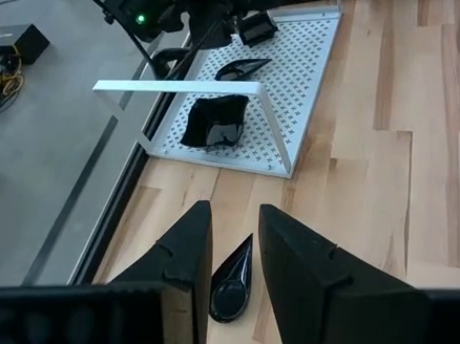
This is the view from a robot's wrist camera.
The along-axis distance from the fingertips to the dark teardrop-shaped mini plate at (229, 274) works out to 20.9 centimeters.
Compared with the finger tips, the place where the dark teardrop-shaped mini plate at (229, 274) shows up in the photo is lower.
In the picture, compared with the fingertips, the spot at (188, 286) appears lower.
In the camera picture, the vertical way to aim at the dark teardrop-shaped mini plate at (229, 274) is down.
